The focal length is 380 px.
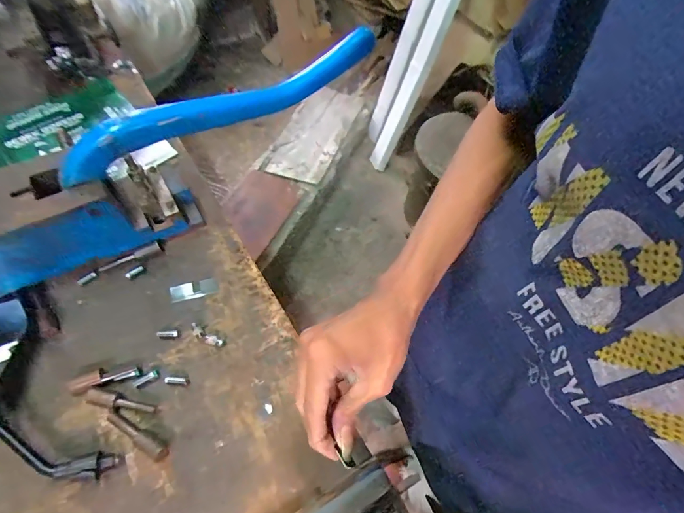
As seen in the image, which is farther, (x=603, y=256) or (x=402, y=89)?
(x=402, y=89)

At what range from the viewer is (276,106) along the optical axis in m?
0.567

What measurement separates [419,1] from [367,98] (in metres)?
0.664

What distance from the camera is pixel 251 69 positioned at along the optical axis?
2.619 metres

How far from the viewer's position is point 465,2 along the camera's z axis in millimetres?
1292

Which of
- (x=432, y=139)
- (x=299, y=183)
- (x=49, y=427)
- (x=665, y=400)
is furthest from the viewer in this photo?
(x=299, y=183)

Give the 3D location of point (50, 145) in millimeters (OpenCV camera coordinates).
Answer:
(-528, -201, 691)

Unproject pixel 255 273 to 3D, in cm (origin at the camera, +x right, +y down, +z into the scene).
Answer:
(-12.7, 2.4, 55.9)

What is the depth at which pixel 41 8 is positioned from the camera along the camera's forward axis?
2.347 ft

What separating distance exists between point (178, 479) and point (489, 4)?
1.528 m

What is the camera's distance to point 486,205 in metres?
0.345

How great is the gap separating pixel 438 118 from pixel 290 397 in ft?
3.987

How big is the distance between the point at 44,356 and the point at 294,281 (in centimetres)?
89.0

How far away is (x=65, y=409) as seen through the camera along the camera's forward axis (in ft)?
1.490

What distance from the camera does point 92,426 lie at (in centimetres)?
45.0

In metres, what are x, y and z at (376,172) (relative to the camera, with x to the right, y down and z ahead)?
(0.162, -0.393, 1.783)

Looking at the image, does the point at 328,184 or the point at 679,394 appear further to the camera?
the point at 328,184

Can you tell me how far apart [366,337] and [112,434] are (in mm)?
347

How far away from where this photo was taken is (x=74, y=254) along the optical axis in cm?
50.5

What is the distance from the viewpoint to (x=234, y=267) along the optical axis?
56.0cm

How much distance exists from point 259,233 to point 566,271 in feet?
4.281

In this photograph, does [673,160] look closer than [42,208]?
Yes

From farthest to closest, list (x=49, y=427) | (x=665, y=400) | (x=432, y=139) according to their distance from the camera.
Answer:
(x=432, y=139), (x=49, y=427), (x=665, y=400)
